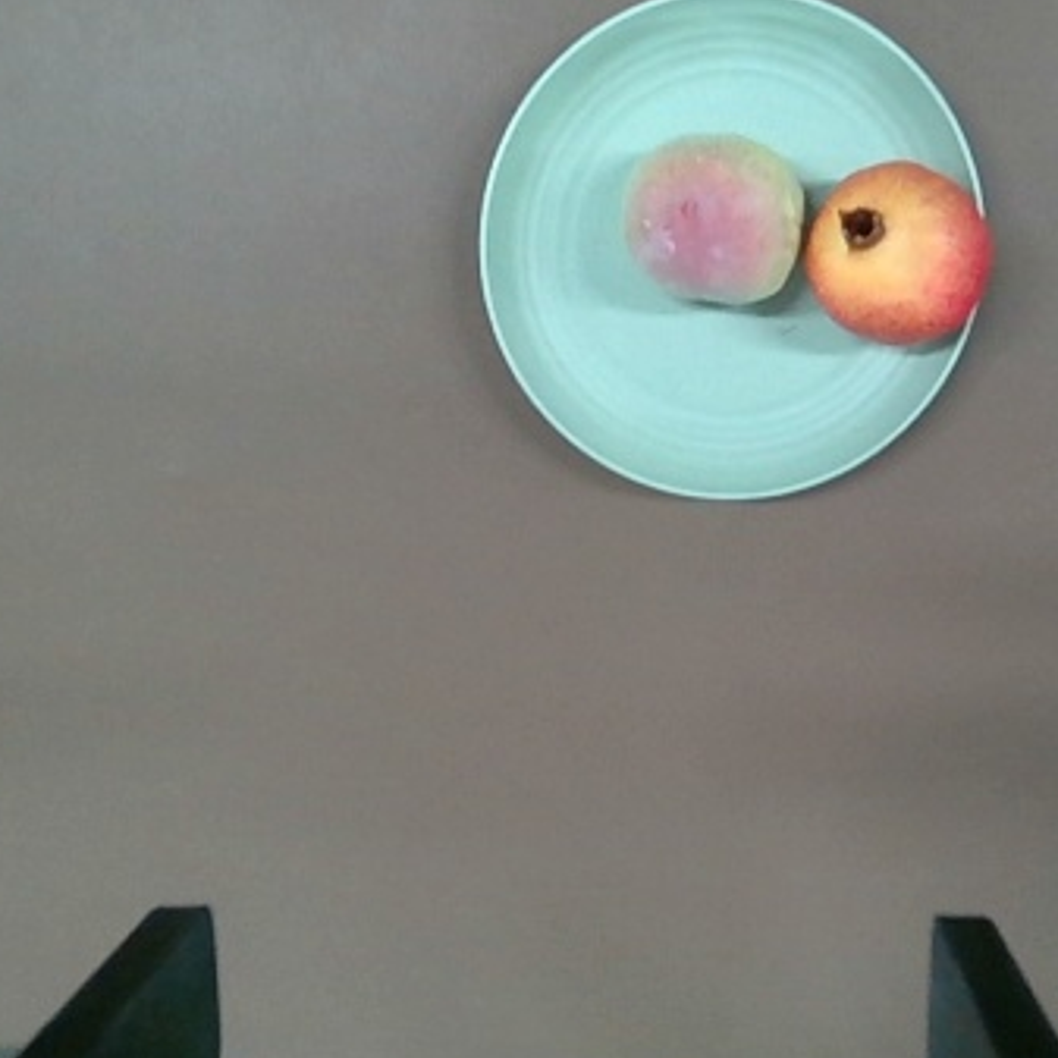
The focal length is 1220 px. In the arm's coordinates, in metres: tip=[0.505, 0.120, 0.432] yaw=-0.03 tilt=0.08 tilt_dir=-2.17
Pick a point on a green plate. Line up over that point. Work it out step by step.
Green plate: pixel (723, 403)
Spot straight below the gripper: (671, 465)
Error right in the image ≈ 0.025 m
Error up in the image ≈ 0.029 m
Image right, in the arm's axes = (cos(yaw), sin(yaw)) = (cos(-0.03), sin(-0.03)) = (1.000, -0.030)
Image up, in the arm's axes = (-sin(yaw), cos(yaw)) = (0.030, 1.000)
Move = error right * image right + error up * image up = 0.025 * (1.000, -0.030) + 0.029 * (0.030, 1.000) = (0.026, 0.028) m
Goal = tip + move = (0.505, 0.120) + (0.026, 0.028) = (0.531, 0.148) m
Distance to move = sqrt(0.026^2 + 0.028^2) = 0.038 m
Already lined up (within 0.02 m)? 0.038 >= 0.02, so no
